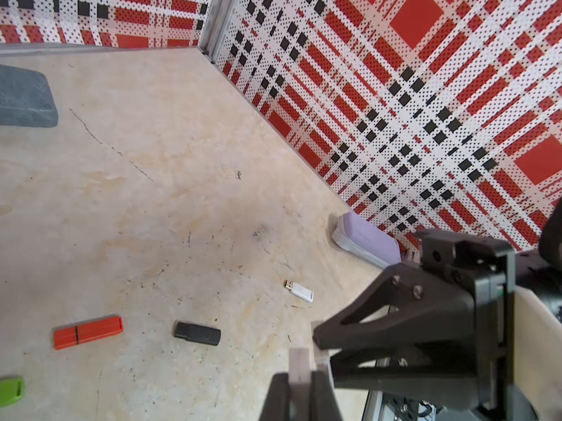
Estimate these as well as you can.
Q1. Reading the camera's view from left to right, is the gripper reached before the orange drive seen at <87, 332>?
A1. no

Q2. If you stood in front of the camera looking at it, would the orange drive seen at <87, 332> be on your right?
A2. yes

Q3. If this photo were rotated 90 degrees counterclockwise, would the black drive seen at <197, 333> be above or below the small white drive seen at <299, 290>?
A3. below

